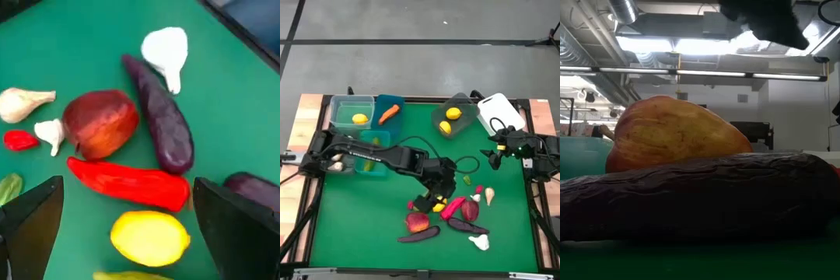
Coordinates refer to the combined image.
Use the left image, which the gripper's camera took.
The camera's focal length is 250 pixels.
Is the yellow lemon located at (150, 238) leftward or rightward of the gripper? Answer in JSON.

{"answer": "right"}

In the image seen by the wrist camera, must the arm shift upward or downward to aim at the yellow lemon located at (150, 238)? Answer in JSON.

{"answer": "down"}

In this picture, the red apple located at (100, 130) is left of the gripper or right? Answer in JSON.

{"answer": "left"}

